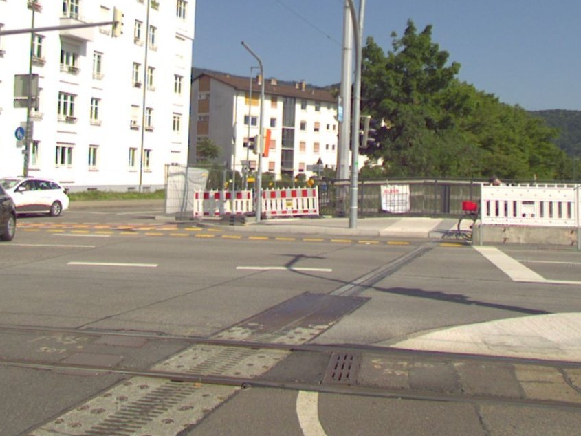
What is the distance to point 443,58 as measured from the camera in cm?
3983

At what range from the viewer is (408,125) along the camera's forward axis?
36.3 m

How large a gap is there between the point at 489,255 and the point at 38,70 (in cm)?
2790

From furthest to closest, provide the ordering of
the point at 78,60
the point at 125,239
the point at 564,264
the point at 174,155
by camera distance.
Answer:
the point at 174,155, the point at 78,60, the point at 125,239, the point at 564,264

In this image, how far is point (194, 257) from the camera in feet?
45.9

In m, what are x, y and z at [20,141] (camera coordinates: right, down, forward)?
(-11.83, -3.22, 29.06)

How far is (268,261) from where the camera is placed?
1344 centimetres

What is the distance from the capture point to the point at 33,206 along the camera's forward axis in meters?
23.8

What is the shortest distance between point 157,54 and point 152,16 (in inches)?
104

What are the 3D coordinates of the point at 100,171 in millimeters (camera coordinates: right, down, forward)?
(-11791, -2765, 41634)

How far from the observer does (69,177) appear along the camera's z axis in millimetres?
39069

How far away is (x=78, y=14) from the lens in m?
38.6

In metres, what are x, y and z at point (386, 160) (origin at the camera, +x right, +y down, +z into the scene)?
(4.93, -2.94, 36.23)

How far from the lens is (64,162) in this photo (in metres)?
38.6

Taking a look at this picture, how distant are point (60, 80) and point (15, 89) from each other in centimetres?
390

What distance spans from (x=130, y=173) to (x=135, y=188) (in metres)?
1.02

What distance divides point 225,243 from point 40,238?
4.79 m

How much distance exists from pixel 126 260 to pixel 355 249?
237 inches

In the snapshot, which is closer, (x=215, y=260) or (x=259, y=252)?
(x=215, y=260)

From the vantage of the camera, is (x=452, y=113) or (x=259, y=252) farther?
(x=452, y=113)

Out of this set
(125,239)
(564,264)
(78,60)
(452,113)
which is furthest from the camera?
(452,113)

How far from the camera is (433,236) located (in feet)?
64.9

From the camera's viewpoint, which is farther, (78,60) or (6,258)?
(78,60)
